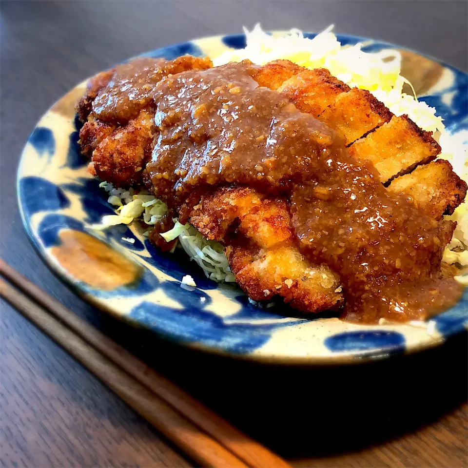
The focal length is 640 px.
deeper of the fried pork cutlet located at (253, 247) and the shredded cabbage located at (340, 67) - The shredded cabbage
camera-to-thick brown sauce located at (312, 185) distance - 10.3in
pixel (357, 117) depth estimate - 11.0in
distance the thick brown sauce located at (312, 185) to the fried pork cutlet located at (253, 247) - 1.4in
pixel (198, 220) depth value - 10.9in
